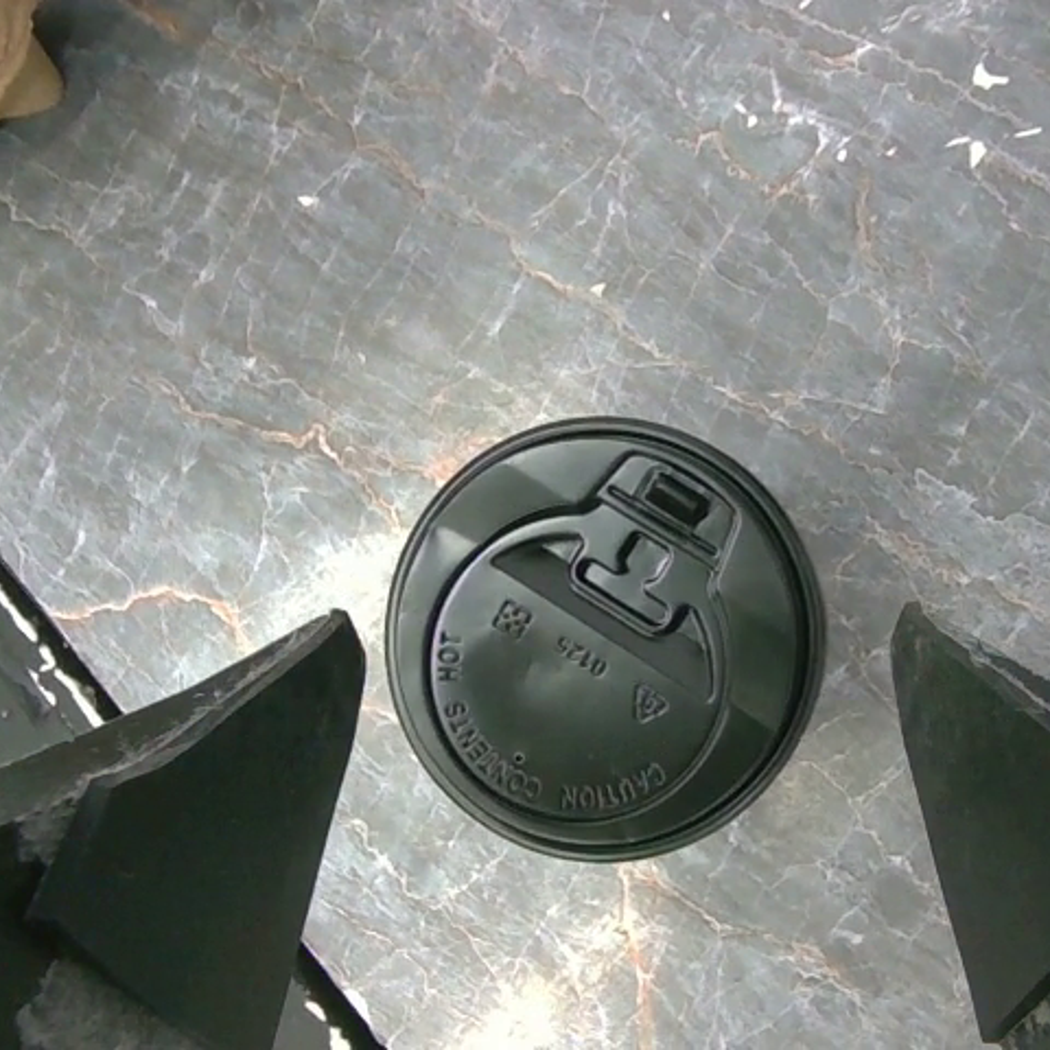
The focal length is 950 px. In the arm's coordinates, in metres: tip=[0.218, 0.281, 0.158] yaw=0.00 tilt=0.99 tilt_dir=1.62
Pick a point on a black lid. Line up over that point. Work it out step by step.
Black lid: pixel (602, 602)
Where the gripper would land: (639, 632)
Offset right in the image ≈ -0.007 m
Offset up in the image ≈ 0.005 m
Image right, in the arm's axes = (cos(yaw), sin(yaw)) = (cos(0.00), sin(0.00)) = (1.000, 0.000)
Image up, in the arm's axes = (-sin(yaw), cos(yaw)) = (0.000, 1.000)
Move = offset right × image right + offset up × image up = -0.007 × (1.000, 0.000) + 0.005 × (0.000, 1.000) = (-0.007, 0.005) m
Target = tip + move = (0.218, 0.281) + (-0.007, 0.005) = (0.211, 0.286) m
Distance to move = √((-0.007)² + 0.005²) = 0.009 m
Already lined up (within 0.02 m)? 0.009 < 0.02, so yes
